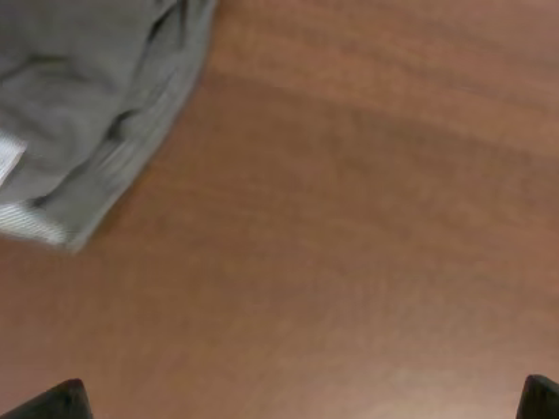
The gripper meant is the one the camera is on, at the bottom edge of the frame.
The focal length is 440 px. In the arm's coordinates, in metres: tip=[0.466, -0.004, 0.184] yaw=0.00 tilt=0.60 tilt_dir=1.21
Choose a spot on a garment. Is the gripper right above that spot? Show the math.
Garment: at (67, 74)
Going straight down, the gripper lands at: (236, 328)
Error right in the picture ≈ -0.091 m
Error up in the picture ≈ 0.131 m
Picture right, in the arm's axes = (cos(yaw), sin(yaw)) = (cos(0.00), sin(0.00)) = (1.000, 0.000)
Picture up, in the arm's axes = (-sin(yaw), cos(yaw)) = (0.000, 1.000)
Move = error right × picture right + error up × picture up = -0.091 × (1.000, 0.000) + 0.131 × (0.000, 1.000) = (-0.091, 0.131) m
New position = tip + move = (0.466, -0.004) + (-0.091, 0.131) = (0.375, 0.127) m
Distance to move = √((-0.091)² + 0.131²) = 0.160 m
Lined up (within 0.02 m)? 0.160 ≥ 0.02, so no
